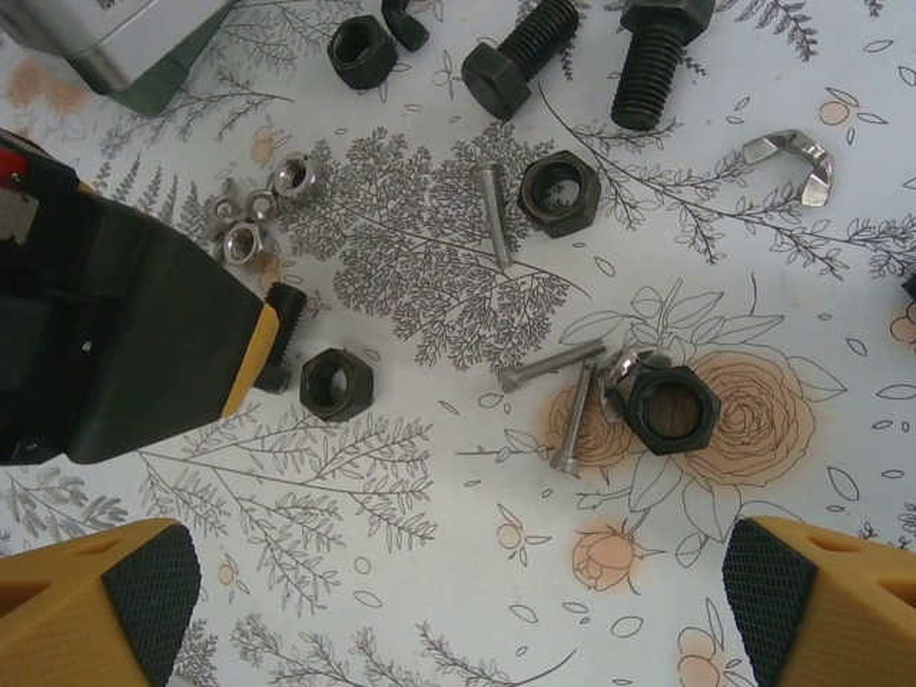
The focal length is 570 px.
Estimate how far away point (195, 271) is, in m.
0.14
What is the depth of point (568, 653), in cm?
16.9
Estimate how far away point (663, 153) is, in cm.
17.9
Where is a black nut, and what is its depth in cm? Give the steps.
Location: (558, 221)
Opposite edges: (532, 164), (592, 224)
Span in the image = sqrt((592 - 532)^2 + (224 - 164)^2) = 85 px
Real span: about 2.7 cm
Distance from the camera = focal length * real span / span in the image = 570 * 2.7 / 85 = 18.1 cm
